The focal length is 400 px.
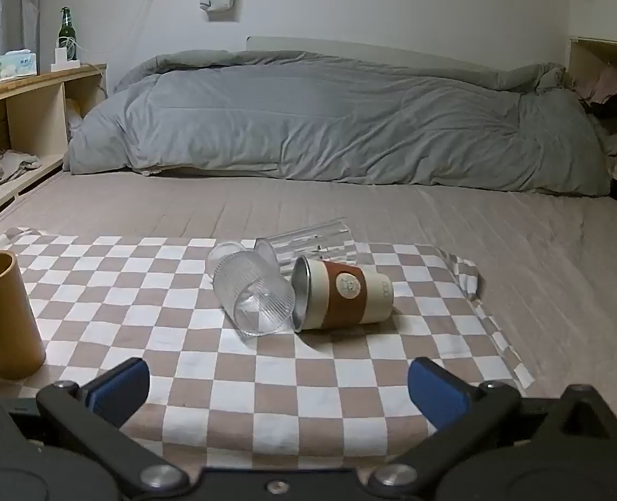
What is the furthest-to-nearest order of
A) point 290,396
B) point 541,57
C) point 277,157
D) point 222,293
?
point 541,57 → point 277,157 → point 222,293 → point 290,396

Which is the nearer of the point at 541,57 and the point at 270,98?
the point at 270,98

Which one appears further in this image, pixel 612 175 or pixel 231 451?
pixel 612 175

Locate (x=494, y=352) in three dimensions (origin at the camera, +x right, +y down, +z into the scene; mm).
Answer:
(217, 116, 419)

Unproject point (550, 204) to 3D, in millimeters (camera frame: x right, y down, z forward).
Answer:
(759, -147, 1087)

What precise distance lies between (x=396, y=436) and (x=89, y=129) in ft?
3.739

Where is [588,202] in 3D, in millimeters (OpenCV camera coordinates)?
(962, -168, 1126)

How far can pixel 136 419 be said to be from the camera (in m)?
0.306

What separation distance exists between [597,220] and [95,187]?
4.819 feet

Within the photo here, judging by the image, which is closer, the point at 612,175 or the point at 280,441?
the point at 280,441

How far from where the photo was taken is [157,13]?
1.228 meters

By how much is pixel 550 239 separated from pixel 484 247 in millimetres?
228

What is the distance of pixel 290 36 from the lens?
132.3 cm

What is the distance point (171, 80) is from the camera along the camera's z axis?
1159 millimetres

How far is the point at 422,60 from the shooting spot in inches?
53.52

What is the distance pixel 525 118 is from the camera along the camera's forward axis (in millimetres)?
1298

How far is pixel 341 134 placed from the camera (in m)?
1.138

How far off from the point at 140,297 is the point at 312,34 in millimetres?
1230

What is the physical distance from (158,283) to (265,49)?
3.667 feet

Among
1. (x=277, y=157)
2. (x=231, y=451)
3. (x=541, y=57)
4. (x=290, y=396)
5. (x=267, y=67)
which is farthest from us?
(x=541, y=57)

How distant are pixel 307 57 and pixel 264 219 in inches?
29.65

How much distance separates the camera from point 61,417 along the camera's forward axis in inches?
2.56

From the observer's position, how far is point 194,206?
0.928m
